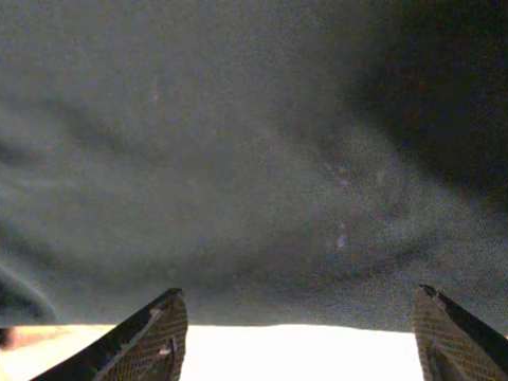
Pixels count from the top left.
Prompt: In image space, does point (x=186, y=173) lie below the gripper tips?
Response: no

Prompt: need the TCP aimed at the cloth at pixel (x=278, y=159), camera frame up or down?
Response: up

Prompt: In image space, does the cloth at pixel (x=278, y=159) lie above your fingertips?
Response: yes

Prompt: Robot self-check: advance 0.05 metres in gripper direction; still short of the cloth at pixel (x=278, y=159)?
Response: yes

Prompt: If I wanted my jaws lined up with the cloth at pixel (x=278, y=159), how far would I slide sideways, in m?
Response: 0.009 metres left

